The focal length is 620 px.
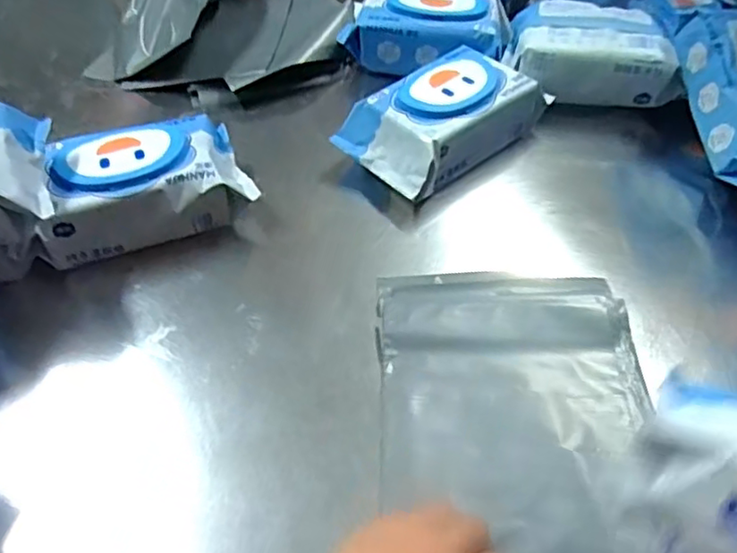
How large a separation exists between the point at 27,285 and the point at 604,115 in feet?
1.955

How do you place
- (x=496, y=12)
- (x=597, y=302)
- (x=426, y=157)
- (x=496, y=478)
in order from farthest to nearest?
(x=496, y=12) > (x=426, y=157) > (x=597, y=302) > (x=496, y=478)

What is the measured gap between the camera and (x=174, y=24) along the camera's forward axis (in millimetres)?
721

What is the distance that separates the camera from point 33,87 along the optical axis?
710 mm

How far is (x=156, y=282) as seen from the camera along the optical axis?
539 mm

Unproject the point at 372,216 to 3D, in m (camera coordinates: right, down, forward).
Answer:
(0.004, -0.058, 0.592)

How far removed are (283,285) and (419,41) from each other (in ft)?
1.057

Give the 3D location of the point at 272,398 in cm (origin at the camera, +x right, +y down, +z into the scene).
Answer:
(-7.1, 9.1, 46.0)

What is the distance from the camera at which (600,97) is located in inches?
25.57

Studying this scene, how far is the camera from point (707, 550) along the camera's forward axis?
255 mm

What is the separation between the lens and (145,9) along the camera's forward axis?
73.9 cm

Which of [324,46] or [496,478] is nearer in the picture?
[496,478]

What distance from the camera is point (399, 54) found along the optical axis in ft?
2.252

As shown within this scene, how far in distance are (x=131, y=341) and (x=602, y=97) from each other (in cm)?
52.1

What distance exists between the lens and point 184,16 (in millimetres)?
722

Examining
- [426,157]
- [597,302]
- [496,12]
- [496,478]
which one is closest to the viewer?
[496,478]

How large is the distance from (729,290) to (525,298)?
354mm

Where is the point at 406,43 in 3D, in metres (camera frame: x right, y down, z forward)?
(0.042, -0.255, 0.677)

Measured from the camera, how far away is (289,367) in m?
0.477

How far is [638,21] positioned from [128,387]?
60.5 centimetres

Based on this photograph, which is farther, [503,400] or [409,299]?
[409,299]

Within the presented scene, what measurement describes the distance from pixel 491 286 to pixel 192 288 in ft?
0.835
